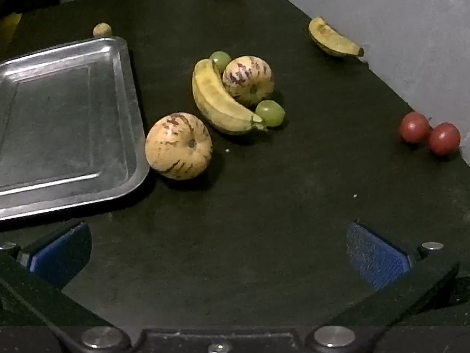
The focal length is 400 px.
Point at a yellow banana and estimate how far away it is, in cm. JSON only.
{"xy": [215, 104], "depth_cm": 36.2}
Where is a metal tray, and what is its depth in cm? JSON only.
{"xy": [53, 133], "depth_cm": 39.2}
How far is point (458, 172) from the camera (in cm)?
31.9
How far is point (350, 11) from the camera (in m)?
0.487
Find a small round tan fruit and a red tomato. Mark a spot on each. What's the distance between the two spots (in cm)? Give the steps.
Small round tan fruit: at (177, 147), depth ≈ 30.3 cm
Red tomato: at (445, 138), depth ≈ 32.1 cm
Offset across the image ≈ 23.9 cm
Depth offset = 32.1 − 30.3 = 1.8 cm
Total distance = √(offset across the image² + depth offset²) = √(23.9² + 1.8²) = 24.0 cm
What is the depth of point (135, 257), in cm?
27.2
